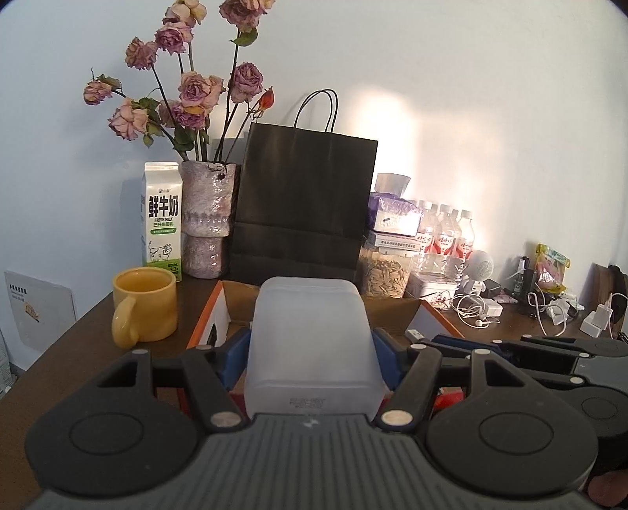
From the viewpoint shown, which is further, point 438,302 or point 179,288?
point 438,302

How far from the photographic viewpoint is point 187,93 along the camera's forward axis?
388 millimetres

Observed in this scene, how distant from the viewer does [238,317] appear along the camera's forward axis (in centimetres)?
43.8

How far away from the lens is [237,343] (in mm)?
116

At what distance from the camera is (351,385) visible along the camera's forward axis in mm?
105

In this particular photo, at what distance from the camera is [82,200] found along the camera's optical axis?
621mm

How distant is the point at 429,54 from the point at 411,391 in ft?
2.638

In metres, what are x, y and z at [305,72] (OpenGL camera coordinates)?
(-0.015, 0.436, -0.576)

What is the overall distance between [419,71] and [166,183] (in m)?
0.640

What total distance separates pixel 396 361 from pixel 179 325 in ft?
1.290

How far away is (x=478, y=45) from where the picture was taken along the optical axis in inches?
21.92

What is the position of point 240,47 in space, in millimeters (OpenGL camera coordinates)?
(-169, 508, -543)

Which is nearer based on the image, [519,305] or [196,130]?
[196,130]

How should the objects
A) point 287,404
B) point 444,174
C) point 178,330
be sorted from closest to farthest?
point 287,404, point 178,330, point 444,174

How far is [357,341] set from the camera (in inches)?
4.80

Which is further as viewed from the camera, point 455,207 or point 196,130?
point 455,207

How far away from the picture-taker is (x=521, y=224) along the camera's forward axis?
720 millimetres

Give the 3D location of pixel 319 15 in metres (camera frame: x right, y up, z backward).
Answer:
(0.018, 0.602, -0.527)

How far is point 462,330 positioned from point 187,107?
655 mm

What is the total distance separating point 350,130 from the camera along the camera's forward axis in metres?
0.625

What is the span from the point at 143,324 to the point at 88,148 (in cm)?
60.3

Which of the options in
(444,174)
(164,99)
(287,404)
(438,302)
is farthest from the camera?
(444,174)

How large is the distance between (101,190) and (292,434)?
2.722 feet
